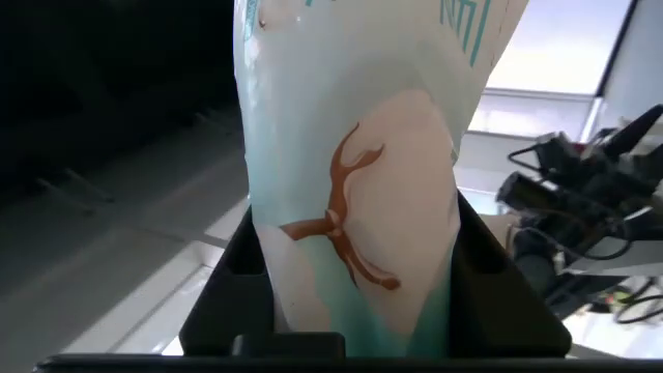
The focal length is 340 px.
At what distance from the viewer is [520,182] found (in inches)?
17.74
